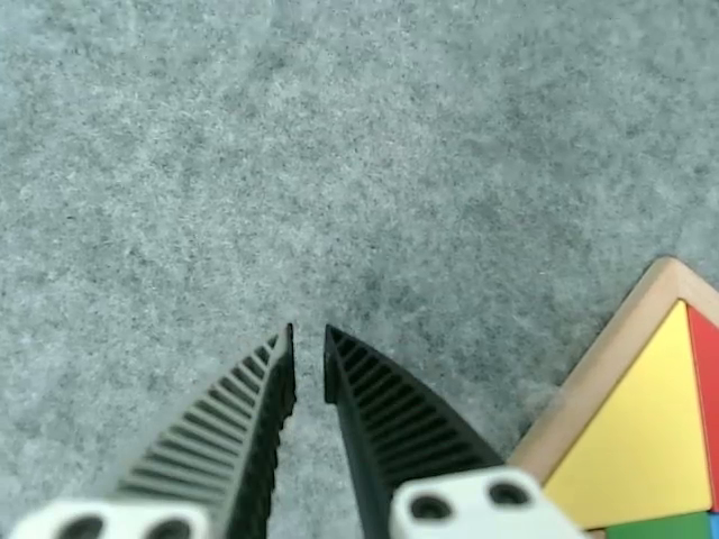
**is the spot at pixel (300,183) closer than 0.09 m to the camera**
No

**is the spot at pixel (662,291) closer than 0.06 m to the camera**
No

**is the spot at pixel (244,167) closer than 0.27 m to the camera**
Yes

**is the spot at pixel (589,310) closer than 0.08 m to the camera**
No

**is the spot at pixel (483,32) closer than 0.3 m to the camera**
Yes

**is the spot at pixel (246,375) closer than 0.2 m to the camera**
Yes

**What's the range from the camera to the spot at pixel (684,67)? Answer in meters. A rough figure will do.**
0.17 m

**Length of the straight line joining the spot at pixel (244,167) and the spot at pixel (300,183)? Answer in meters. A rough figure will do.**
0.02 m

